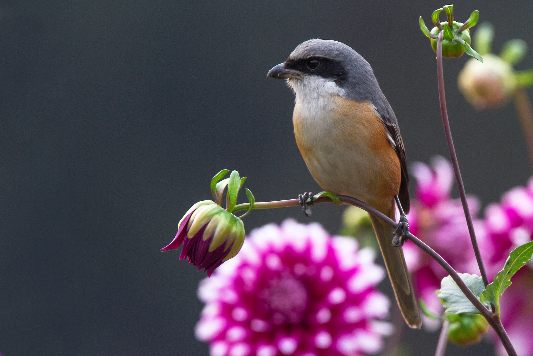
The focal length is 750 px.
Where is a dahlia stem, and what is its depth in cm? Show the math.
Position in the image: (453, 154)
Opposite edges: (441, 31), (485, 285)
Size in pixels = sqrt((485 - 441)**2 + (285 - 31)**2) = 258 px
Physical size ~ 14.9 cm
Depth = focal length * physical size / size in pixels = 750 * 14.9 / 258 = 43.3 cm
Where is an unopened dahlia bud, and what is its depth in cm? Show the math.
Position in the image: (212, 227)
Opposite edges: (194, 264), (238, 173)
Size in pixels = sqrt((238 - 194)**2 + (264 - 173)**2) = 101 px
Physical size ~ 6.1 cm
Depth = focal length * physical size / size in pixels = 750 * 6.1 / 101 = 45.3 cm
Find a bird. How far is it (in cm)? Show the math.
Position in the image: (351, 145)
Opposite edges: (309, 40), (420, 324)
Size in pixels = sqrt((420 - 309)**2 + (324 - 40)**2) = 305 px
Physical size ~ 23.4 cm
Depth = focal length * physical size / size in pixels = 750 * 23.4 / 305 = 57.5 cm
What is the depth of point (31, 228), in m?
0.734
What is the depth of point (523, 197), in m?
0.569
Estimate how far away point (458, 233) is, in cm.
63.1
